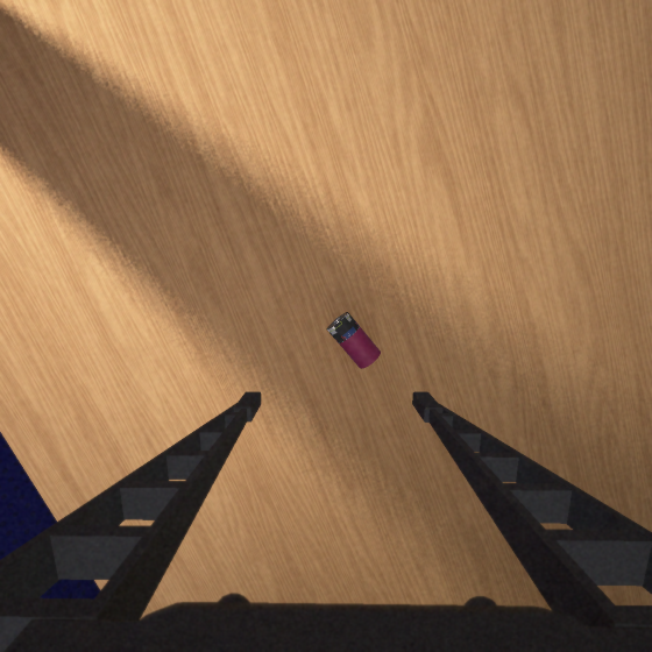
Prompt: Please compute the straight-line distance between the battery at (354,340) and pixel (366,342). Round it.
Response: The actual distance between the battery at (354,340) and pixel (366,342) is close to 0.01 m.

Prompt: Relative to the camera, is the battery at (354,340) nearer than pixel (274,510)? True or false?
Response: True.

Prompt: Kindly provide the distance between pixel (493,153) and pixel (445,163). Round it.
Response: In the real scene, pixel (493,153) and pixel (445,163) are separated by 0.04 m, point to point.

Prompt: For pixel (493,153) and pixel (281,493), whose distance to the camera is larger?
Response: In this photo, of pixel (493,153) and pixel (281,493), the more distant one is pixel (281,493).

Prompt: Give the depth of pixel (445,163) relative to the camera. Round it.
Response: Pixel (445,163) appears at a camera distance of 0.24 m.

Prompt: Is pixel (304,135) less than 0.55 m out from the lens? True or false?
Response: True.

Prompt: Where along the depth axis is pixel (366,342), counting from the camera? Round it.
Response: Looking through the camera, pixel (366,342) is about 0.25 m away.

